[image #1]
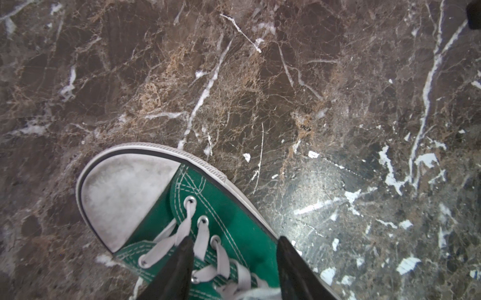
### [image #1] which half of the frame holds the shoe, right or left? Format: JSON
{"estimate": "left"}

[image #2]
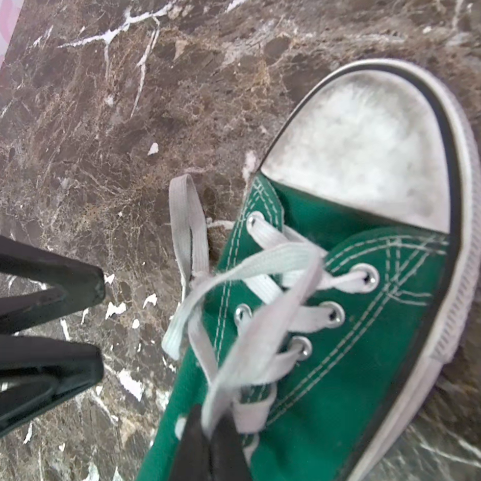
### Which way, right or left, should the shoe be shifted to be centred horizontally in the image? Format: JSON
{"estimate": "left"}

